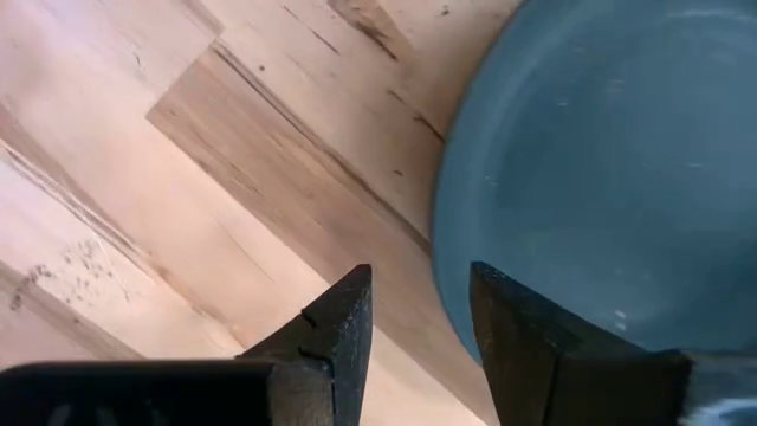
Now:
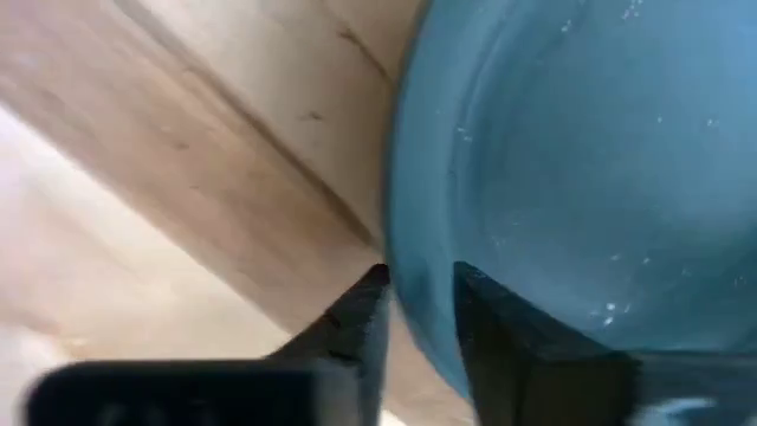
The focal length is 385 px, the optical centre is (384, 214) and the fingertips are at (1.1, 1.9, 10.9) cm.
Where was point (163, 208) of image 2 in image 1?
[296, 237]
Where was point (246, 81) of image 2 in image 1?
[352, 152]
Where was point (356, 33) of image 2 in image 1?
[426, 118]
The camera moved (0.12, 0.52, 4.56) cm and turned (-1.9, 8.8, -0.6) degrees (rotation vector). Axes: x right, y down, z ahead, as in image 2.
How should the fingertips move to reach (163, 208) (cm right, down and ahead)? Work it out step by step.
In image 1: (296, 237)
Lens distortion: small
Without the rotation = (296, 237) rotated by (1.9, -8.8, 0.6) degrees = (231, 224)
Parallax in x = 231 - 163 = 68 px
Pixels from centre = 231 - 384 = -153 px
Depth = (focal length * move right - pixels from centre * move ahead) / parallax = (385 * 0.12 - (-153) * 4.56) / 68 = (46.2 - (-697.68)) / 68 = 743.88 / 68 = 10.9 cm
Right of the camera = (x - centre x) * depth / focal length = (163 - 384) * 10.9 / 385 = -6.3 cm
Down from the camera = (y - centre y) * depth / focal length = (208 - 214) * 10.9 / 385 = -0.2 cm
From the fingertips = (right, down, depth) - fingertips = (-6.3, -0.2, 10.9) - (1.1, 1.9, 10.9) = (-7.4, -2.1, 0.0) cm
Between the fingers? no
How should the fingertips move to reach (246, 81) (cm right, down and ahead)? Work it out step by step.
In image 1: (352, 152)
Lens distortion: small
Without the rotation = (352, 152) rotated by (1.9, -8.8, 0.6) degrees = (292, 136)
Parallax in y = 136 - 81 = 55 px
Pixels from centre = 136 - 214 = -78 px
Depth = (focal length * move down - pixels from centre * move ahead) / parallax = (385 * 0.52 - (-78) * 4.56) / 55 = (200.2 - (-355.68)) / 55 = 555.88 / 55 = 10.1 cm
Right of the camera = (x - centre x) * depth / focal length = (246 - 384) * 10.1 / 385 = -3.6 cm
Down from the camera = (y - centre y) * depth / focal length = (81 - 214) * 10.1 / 385 = -3.5 cm
From the fingertips = (right, down, depth) - fingertips = (-3.6, -3.5, 10.1) - (1.1, 1.9, 10.9) = (-4.7, -5.4, -0.8) cm
Between the fingers? no
